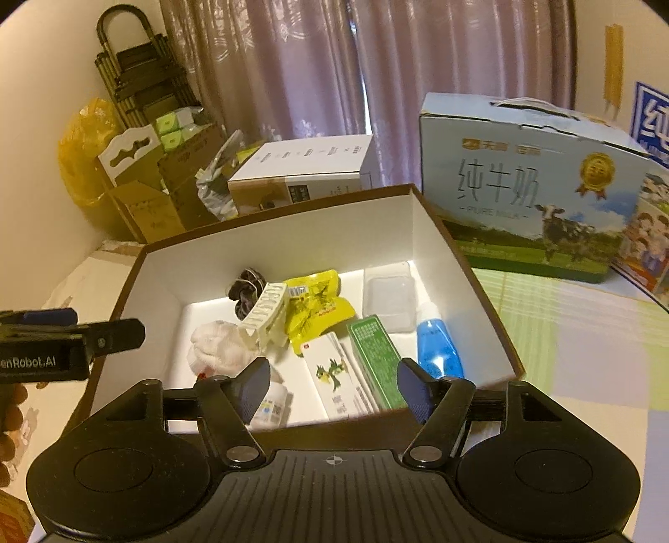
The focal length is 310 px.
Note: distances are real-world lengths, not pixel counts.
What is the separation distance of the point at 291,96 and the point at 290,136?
20.4cm

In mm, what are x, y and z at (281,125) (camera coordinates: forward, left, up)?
(1358, 254, 792)

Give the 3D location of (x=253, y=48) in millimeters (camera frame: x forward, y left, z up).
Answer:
(1095, 371, 1111)

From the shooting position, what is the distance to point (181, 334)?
15.22 inches

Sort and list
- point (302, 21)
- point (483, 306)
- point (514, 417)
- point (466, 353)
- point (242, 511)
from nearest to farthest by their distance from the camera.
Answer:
point (242, 511)
point (514, 417)
point (483, 306)
point (466, 353)
point (302, 21)

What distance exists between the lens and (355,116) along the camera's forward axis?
119.1 cm

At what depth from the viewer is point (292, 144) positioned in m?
0.435

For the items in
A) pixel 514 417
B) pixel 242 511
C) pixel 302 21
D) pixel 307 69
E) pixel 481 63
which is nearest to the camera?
pixel 242 511

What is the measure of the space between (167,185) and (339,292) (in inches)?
31.89

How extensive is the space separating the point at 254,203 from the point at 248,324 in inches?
6.90

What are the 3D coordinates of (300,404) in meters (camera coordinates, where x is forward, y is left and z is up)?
(0.295, 0.033, -0.115)

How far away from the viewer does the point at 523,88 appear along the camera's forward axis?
2.693 feet

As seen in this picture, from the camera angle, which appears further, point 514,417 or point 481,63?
point 481,63

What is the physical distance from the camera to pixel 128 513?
3.4cm

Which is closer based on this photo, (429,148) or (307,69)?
(429,148)

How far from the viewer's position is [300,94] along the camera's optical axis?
123.1 centimetres

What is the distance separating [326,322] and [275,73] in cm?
135.9

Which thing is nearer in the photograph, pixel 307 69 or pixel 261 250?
pixel 261 250

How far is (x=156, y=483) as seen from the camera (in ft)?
0.141

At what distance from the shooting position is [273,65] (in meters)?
1.147

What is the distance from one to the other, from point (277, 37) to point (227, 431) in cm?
151.0

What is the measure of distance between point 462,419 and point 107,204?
157.3cm

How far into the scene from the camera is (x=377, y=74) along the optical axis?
1.028 meters
